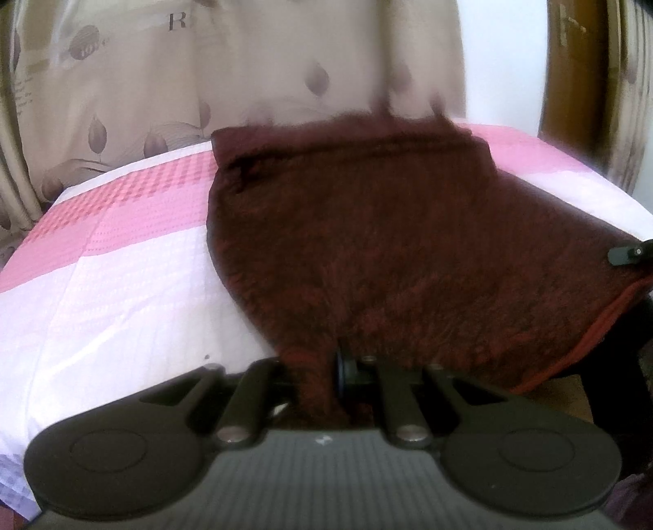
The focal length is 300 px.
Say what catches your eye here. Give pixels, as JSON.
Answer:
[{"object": "dark red patterned garment", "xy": [367, 228]}, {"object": "wooden post", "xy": [571, 61]}]

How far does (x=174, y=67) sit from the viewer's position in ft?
1.452

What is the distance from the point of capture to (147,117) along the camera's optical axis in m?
0.491

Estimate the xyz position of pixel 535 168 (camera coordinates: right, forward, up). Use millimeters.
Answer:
(330, 353, 156)

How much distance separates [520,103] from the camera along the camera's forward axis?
0.689 m

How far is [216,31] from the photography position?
415 millimetres

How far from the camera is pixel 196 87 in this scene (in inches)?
19.04

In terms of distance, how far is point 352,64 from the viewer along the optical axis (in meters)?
0.552

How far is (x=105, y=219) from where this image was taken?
1.029 feet

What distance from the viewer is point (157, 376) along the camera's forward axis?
174 mm

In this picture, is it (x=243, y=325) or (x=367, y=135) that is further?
(x=367, y=135)

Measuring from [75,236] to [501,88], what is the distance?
105.6 cm

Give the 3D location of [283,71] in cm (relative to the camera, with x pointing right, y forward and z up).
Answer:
(-8.1, 52.8, 42.3)

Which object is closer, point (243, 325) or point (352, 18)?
point (243, 325)

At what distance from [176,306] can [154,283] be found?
1.62 inches

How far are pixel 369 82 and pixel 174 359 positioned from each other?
675 mm

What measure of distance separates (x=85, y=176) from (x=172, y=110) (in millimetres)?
261

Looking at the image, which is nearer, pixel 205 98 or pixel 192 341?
pixel 192 341
